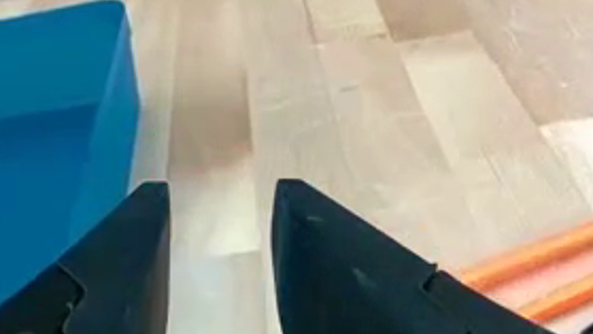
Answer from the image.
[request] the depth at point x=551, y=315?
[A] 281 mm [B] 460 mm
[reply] A
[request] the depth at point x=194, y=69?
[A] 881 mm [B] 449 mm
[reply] B
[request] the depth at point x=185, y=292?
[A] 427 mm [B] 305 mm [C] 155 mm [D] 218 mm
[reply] B
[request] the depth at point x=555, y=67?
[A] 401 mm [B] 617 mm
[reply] A
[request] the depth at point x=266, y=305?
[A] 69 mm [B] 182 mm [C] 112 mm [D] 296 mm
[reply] D
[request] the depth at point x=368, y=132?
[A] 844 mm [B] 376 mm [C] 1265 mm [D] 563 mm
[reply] B
